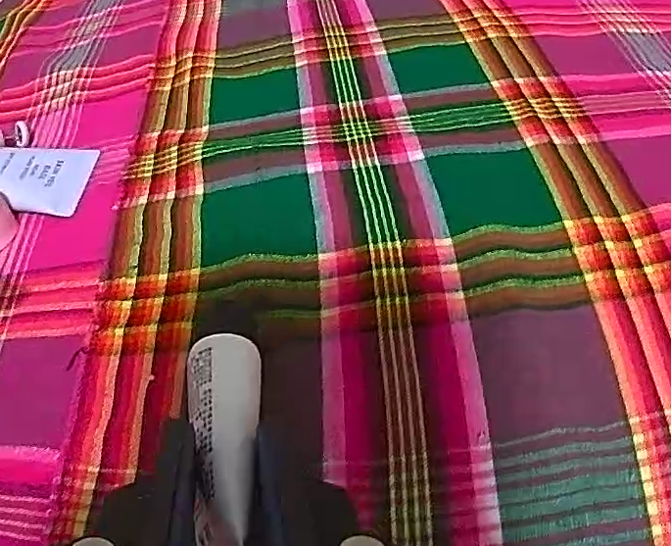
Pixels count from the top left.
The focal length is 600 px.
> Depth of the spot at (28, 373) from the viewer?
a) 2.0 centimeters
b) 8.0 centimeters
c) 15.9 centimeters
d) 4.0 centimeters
c
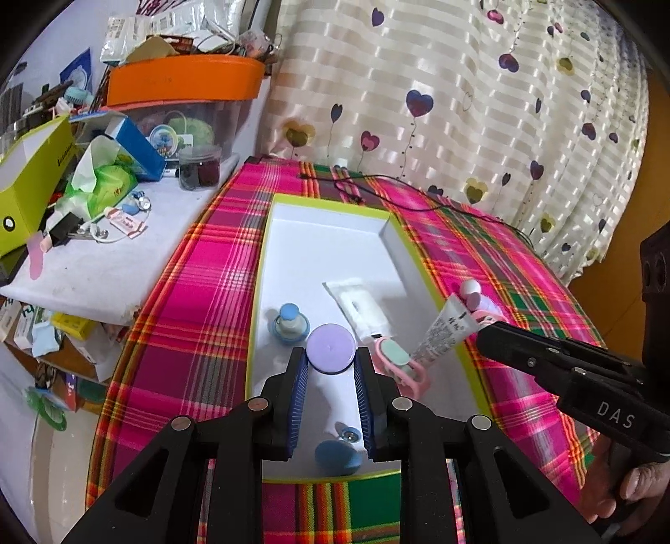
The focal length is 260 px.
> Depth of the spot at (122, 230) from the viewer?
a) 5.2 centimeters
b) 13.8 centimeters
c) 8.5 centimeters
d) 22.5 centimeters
d
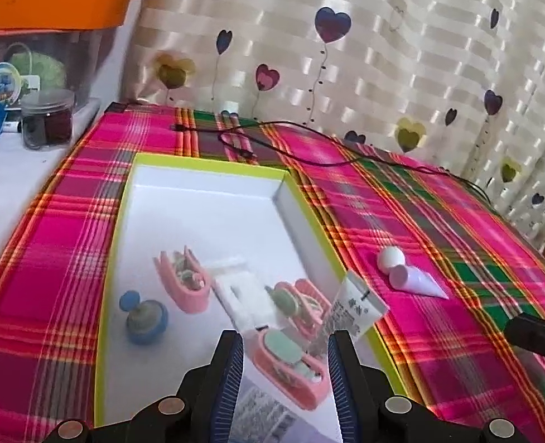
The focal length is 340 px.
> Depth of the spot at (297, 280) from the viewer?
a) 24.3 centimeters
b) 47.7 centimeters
a
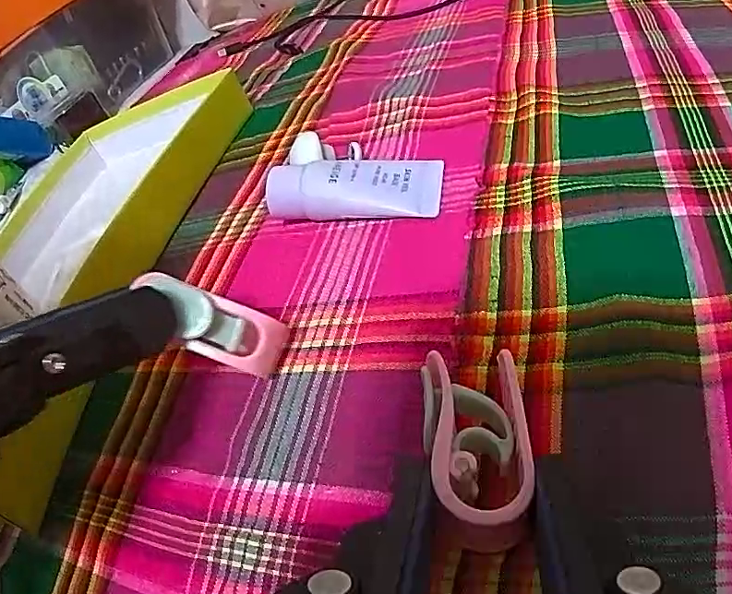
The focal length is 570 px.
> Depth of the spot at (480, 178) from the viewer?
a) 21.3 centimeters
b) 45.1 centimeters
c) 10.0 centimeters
a
